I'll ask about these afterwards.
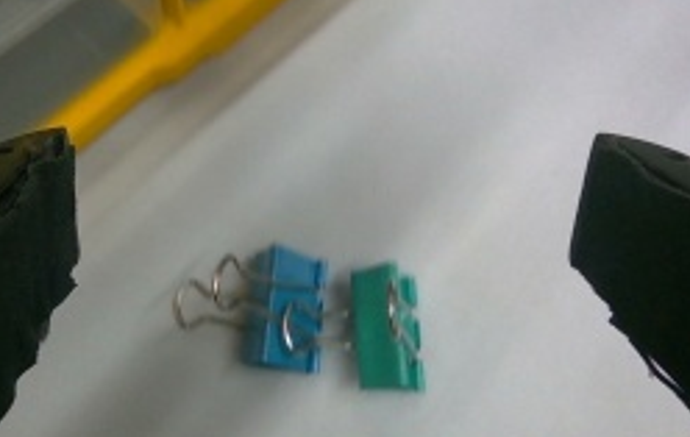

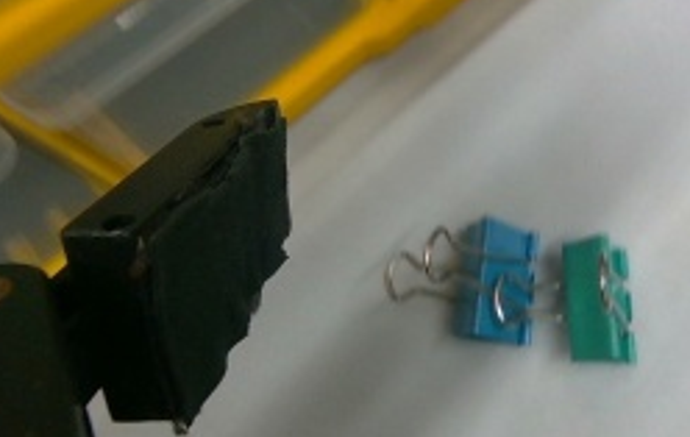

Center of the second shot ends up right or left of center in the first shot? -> left
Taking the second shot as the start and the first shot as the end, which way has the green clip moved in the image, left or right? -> left
